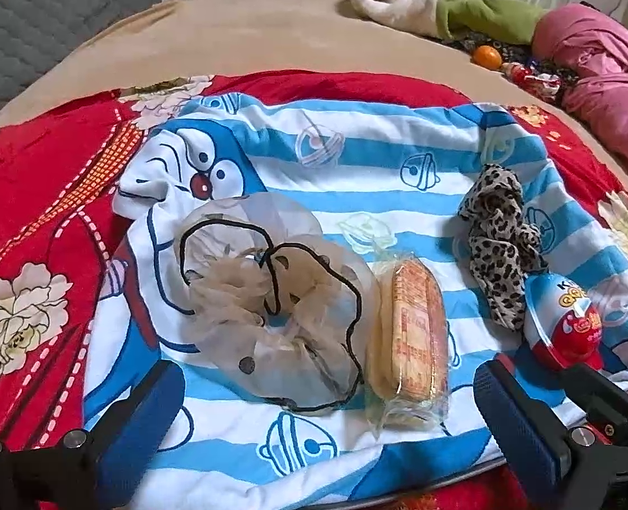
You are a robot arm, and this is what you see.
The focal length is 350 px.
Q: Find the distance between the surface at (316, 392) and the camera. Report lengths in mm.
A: Somewhere near 153 mm.
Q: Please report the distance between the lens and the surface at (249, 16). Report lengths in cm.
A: The camera is 67.5 cm from the surface at (249, 16).
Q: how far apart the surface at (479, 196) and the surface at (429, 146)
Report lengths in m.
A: Somewhere around 0.078 m.
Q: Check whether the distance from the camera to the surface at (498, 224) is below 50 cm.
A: yes
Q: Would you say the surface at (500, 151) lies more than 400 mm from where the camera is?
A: no
